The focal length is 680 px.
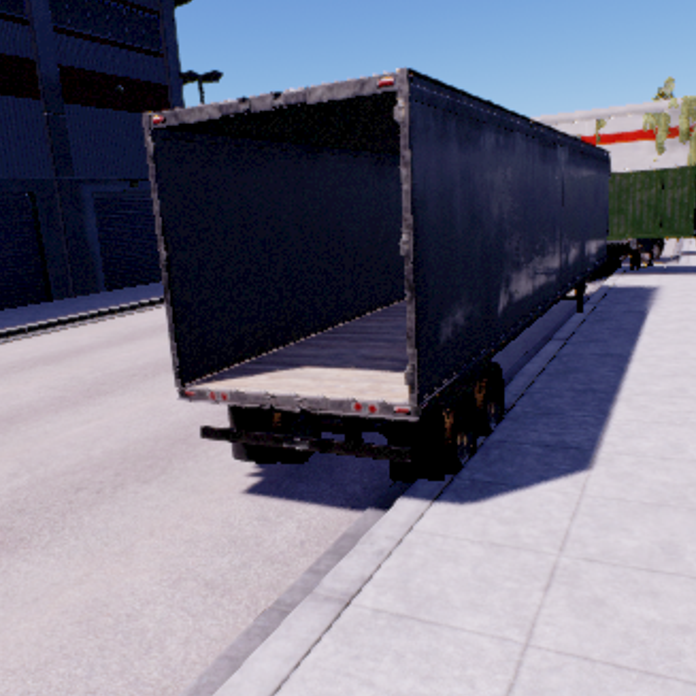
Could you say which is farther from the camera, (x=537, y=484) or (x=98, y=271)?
(x=98, y=271)

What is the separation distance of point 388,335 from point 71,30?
26208mm

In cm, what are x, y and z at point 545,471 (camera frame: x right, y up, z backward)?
(204, -130, -713)

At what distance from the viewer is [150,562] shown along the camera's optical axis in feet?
20.0

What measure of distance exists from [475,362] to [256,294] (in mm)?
2817

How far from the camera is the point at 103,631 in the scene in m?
5.07

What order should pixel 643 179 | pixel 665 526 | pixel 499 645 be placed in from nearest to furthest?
1. pixel 499 645
2. pixel 665 526
3. pixel 643 179

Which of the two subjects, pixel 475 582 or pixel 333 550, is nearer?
pixel 475 582

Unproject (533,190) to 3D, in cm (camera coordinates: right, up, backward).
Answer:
(262, 223, -1004)

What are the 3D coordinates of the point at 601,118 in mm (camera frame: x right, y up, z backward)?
(25099, 22751, -70909)

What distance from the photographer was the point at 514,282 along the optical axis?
9203mm

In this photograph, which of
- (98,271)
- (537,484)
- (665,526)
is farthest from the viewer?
(98,271)

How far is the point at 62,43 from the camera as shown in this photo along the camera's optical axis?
28.3 m

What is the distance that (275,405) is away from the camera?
6.64 metres

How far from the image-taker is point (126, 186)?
31.7 metres

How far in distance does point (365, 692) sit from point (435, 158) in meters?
4.38

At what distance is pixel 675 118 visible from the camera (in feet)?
224

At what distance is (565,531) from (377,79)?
159 inches

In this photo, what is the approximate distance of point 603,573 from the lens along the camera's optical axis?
201 inches

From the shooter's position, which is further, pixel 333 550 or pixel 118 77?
pixel 118 77

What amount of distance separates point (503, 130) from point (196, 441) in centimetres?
569

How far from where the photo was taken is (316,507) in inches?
281

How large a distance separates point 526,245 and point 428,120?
4274 mm
